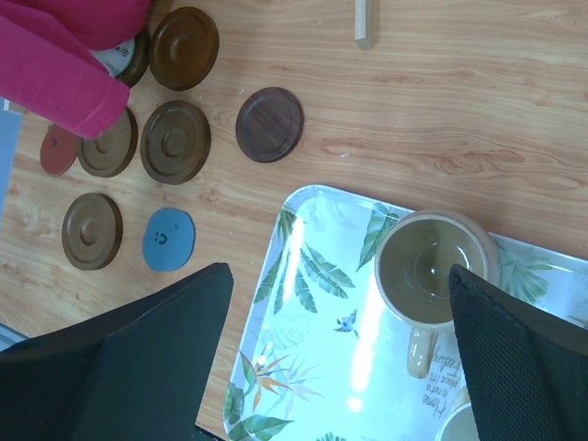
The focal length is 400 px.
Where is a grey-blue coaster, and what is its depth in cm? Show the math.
Pixel: (169, 234)
Edge pixels: (168, 208), (168, 270)
Apparent span = 270 − 208 = 62 px
Real span ≈ 8.1 cm
Depth = focal length × real span ÷ apparent span = 400 × 8.1 ÷ 62 = 52.3 cm
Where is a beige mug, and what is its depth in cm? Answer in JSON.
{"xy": [436, 239], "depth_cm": 32.2}
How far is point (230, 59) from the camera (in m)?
0.499
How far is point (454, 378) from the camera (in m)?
0.367
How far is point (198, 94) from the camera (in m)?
0.513
